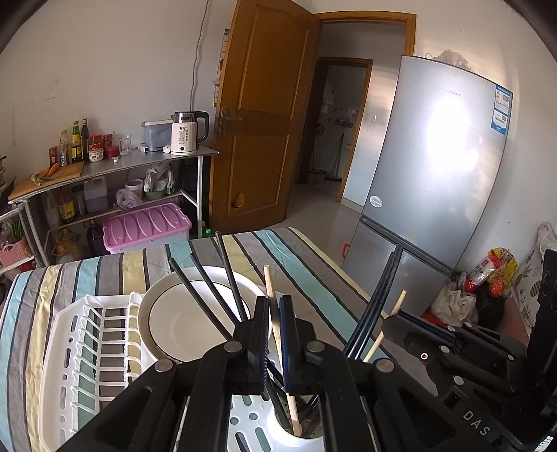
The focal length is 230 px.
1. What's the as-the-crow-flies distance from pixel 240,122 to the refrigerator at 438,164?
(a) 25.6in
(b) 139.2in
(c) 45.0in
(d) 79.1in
(c) 45.0in
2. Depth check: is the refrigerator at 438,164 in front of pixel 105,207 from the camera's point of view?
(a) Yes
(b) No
(a) Yes
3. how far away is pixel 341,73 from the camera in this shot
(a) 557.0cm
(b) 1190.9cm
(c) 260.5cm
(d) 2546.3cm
(c) 260.5cm
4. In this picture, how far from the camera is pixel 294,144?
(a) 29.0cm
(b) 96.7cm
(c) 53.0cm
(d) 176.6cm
(d) 176.6cm
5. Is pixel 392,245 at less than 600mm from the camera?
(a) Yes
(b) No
(b) No
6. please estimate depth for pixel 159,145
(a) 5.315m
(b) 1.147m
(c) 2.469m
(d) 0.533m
(b) 1.147m
